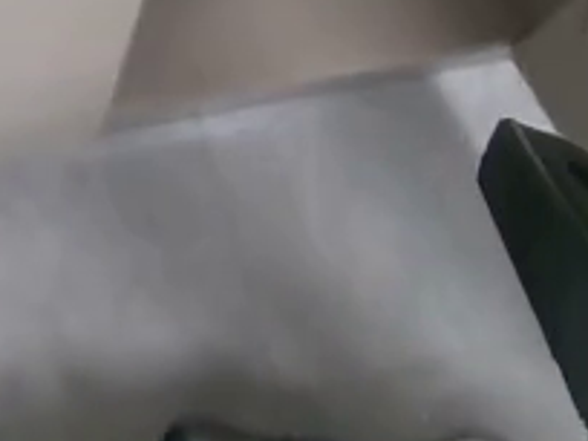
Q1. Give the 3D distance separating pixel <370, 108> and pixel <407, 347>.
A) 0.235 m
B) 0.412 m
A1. A

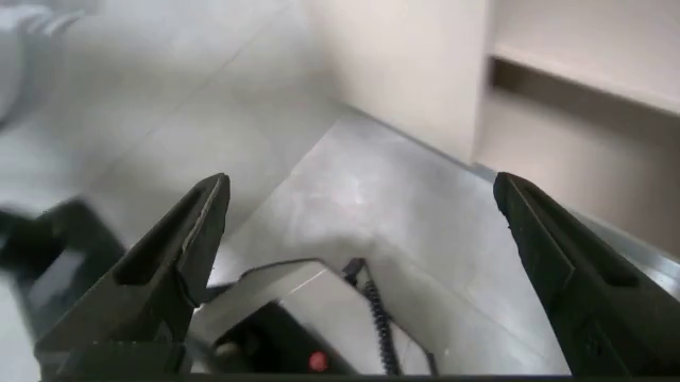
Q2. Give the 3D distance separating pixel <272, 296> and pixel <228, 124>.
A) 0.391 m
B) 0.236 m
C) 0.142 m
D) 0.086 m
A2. A

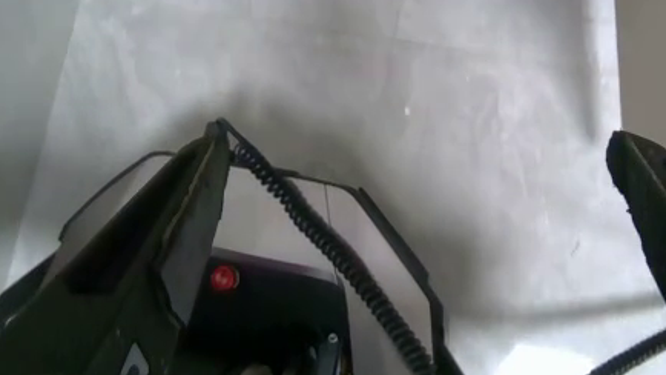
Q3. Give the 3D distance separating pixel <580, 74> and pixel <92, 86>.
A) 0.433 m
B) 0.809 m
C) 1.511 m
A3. B

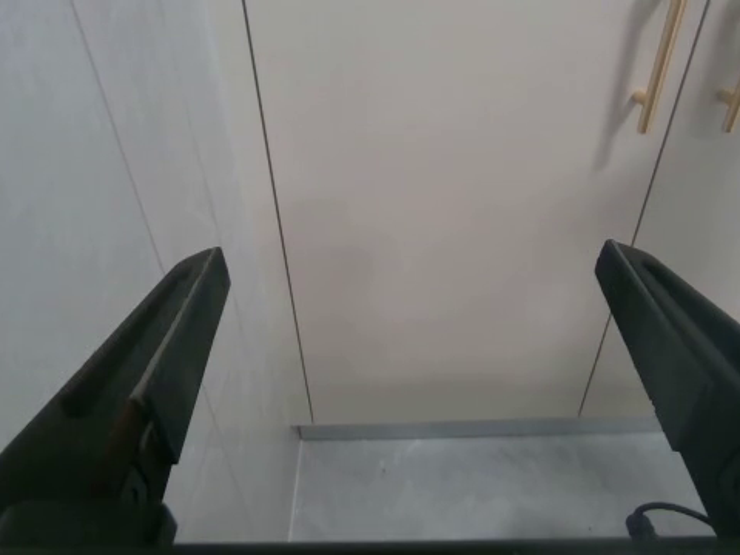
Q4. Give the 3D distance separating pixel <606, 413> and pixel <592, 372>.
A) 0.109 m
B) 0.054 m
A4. A

